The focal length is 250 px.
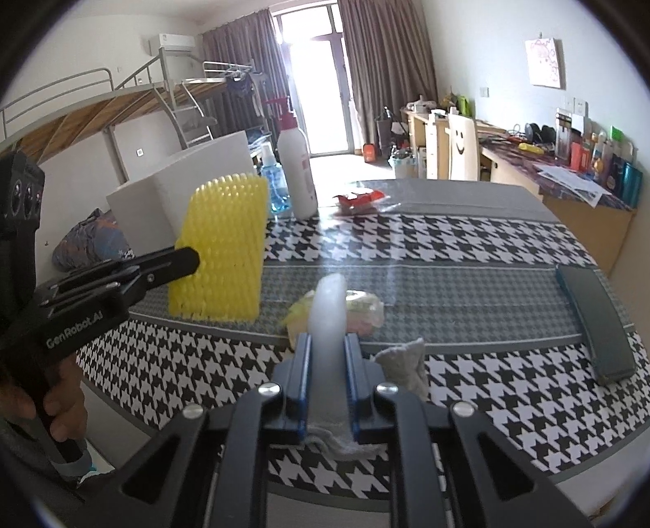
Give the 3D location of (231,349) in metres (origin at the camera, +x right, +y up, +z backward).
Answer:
(-0.089, -0.080, -0.218)

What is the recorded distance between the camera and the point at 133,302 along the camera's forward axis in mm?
100

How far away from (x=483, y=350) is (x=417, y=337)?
0.198ft

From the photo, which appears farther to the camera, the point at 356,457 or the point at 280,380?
the point at 356,457

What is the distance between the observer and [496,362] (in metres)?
0.159

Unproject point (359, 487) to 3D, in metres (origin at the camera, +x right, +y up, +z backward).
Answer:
(0.021, -0.139, -0.110)

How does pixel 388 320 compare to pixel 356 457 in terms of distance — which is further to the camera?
pixel 388 320

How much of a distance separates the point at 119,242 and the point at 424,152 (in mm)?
2572

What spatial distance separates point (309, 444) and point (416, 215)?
1.097 ft

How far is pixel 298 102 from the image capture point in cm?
321.4

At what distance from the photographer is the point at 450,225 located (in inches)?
12.87

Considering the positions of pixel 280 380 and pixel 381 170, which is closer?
pixel 280 380

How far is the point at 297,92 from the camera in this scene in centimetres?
312.7

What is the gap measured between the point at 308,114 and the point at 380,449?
407.5 centimetres

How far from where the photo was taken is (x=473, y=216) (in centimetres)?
33.9

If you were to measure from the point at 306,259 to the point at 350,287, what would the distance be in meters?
0.078

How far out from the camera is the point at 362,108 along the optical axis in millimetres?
3061

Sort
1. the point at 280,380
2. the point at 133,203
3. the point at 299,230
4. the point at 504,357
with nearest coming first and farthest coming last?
the point at 280,380
the point at 504,357
the point at 133,203
the point at 299,230

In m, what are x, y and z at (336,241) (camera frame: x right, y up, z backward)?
(0.015, 0.031, -0.337)

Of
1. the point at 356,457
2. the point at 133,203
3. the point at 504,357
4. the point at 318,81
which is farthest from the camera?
the point at 318,81

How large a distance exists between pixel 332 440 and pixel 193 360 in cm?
15.7

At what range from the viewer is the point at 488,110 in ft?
4.768

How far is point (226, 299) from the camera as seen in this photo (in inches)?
5.87
